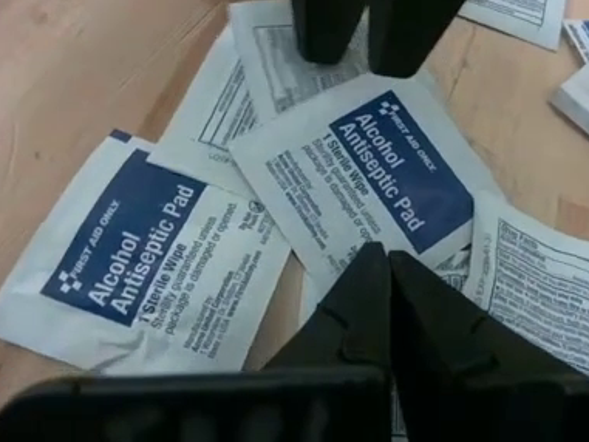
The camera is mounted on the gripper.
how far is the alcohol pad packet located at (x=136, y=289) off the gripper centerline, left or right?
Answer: left: 2.1 in
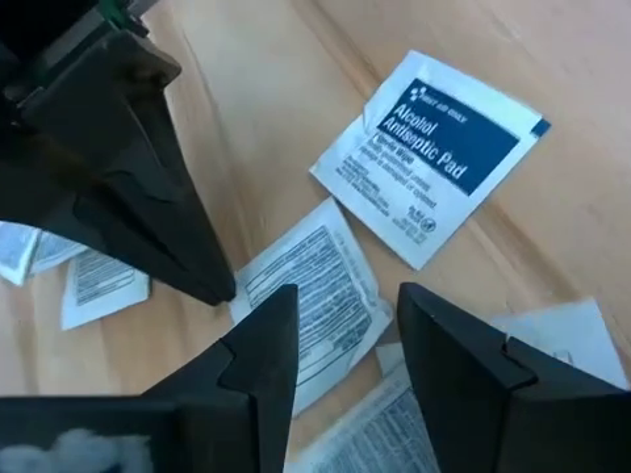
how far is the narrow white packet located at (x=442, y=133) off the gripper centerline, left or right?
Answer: right: 0.9 in
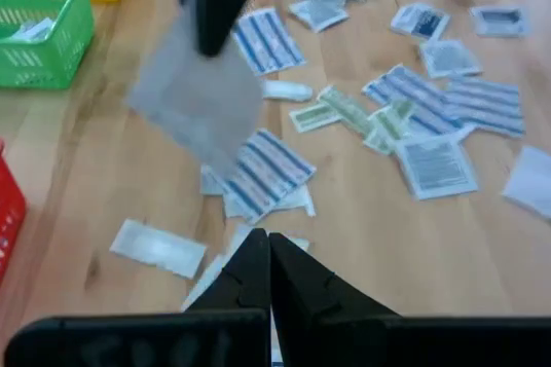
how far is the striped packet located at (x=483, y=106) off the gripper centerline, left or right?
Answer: right: 7.6 in
